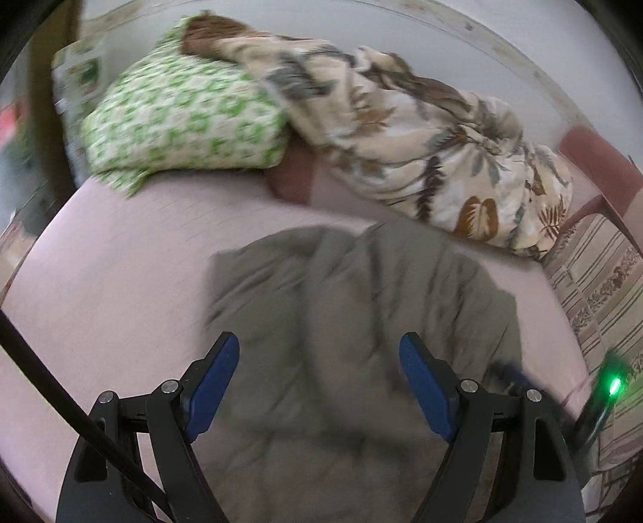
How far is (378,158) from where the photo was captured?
0.423 m

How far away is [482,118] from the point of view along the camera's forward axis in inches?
18.00

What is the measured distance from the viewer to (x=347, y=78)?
0.391 m

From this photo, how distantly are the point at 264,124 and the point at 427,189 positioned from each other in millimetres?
338

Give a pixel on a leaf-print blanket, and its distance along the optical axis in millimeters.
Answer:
(422,141), 420 millimeters

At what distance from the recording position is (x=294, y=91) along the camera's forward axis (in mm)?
332

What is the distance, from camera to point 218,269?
0.913 ft

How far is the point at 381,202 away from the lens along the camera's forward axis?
489 millimetres

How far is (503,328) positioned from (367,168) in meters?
0.350

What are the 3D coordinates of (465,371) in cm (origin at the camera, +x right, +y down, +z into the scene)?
(14.1, 10.0, 19.5)

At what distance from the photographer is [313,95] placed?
0.344 meters

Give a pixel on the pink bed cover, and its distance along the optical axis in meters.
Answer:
(121, 262), 0.304 meters

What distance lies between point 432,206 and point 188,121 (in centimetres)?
50.2

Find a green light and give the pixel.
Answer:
(613, 387)

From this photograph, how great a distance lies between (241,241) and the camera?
392mm

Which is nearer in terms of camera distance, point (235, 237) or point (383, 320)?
point (383, 320)

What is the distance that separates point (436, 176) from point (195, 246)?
0.472m

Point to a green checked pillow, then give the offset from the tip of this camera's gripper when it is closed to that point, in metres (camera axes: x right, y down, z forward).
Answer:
(181, 117), offset (-0.237, -0.295, 0.184)

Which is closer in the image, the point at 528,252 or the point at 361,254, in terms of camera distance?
the point at 361,254

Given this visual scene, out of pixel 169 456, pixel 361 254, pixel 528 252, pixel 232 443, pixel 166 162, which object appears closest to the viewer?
pixel 169 456

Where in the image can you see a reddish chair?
(595, 282)

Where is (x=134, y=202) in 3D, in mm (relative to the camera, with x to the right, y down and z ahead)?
(-375, -135, 383)

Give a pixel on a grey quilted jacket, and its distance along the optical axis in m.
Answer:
[342, 290], 0.232 m
